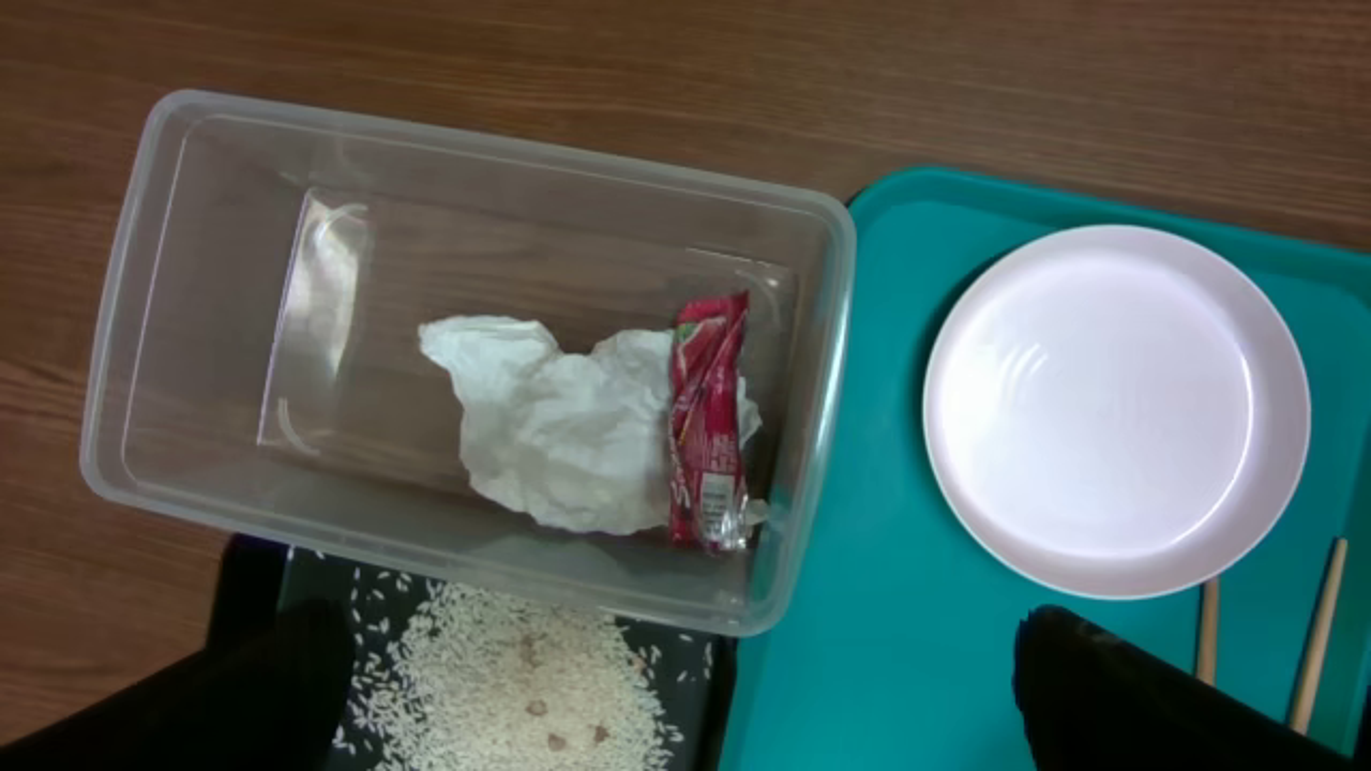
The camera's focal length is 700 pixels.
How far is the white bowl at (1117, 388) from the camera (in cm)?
34.5
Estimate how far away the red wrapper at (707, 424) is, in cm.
36.0
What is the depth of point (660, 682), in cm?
37.6
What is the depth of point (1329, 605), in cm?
35.1
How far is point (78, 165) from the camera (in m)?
0.41
